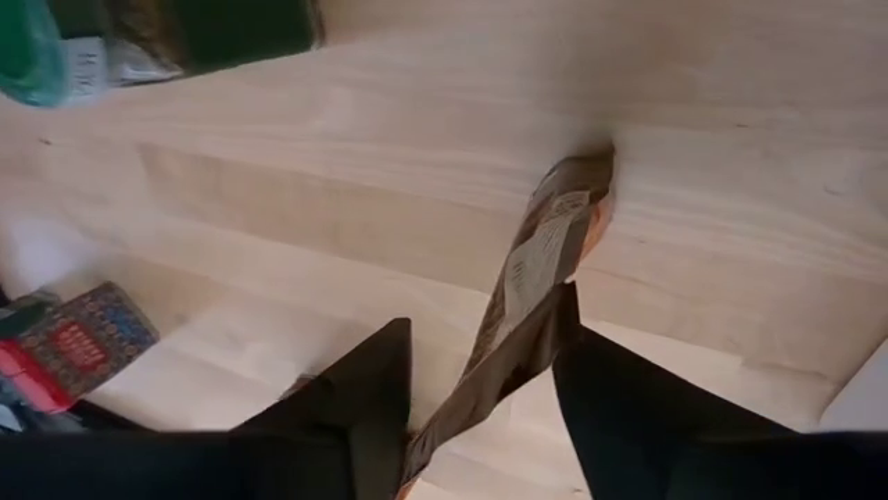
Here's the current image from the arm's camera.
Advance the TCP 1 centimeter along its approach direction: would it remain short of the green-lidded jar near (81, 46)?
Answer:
yes
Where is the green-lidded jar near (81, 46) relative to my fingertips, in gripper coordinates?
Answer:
4.0 inches to the left, 2.6 inches up and 1.0 inches forward
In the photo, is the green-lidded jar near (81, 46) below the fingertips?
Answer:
no
